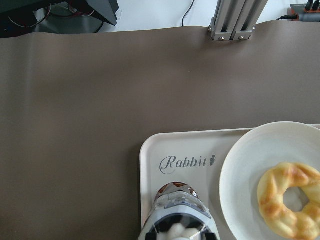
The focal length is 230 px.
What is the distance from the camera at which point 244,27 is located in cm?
37.1

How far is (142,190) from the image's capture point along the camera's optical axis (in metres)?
0.35

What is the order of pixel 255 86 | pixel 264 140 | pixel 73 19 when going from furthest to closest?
pixel 73 19
pixel 255 86
pixel 264 140

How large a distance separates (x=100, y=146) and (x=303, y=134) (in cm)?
31.0

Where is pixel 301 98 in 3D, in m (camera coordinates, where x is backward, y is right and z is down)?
(-0.370, 0.226, -0.033)

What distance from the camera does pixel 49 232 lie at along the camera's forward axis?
0.35m

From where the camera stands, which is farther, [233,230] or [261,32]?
[261,32]

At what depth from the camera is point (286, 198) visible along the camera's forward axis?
0.33 meters

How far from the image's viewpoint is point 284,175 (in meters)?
0.32

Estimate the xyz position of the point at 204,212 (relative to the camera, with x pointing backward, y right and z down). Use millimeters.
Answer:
(-212, 40, 85)

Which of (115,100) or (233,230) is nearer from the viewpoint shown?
(233,230)

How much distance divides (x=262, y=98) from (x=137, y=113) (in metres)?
0.20

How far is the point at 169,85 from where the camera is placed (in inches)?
15.39

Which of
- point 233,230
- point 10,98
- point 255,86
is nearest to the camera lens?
point 233,230

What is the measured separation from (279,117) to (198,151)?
5.50 inches

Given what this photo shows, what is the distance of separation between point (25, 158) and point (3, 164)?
3.8cm

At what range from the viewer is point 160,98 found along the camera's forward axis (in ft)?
1.27

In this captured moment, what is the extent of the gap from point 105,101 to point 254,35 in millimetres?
280

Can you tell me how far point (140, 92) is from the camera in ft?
1.29

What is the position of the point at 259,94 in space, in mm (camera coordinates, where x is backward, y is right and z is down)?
(-376, 160, -41)

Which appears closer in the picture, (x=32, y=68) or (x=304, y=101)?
(x=304, y=101)

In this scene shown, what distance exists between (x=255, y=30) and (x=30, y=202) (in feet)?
1.54

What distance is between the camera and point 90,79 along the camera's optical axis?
1.324 feet
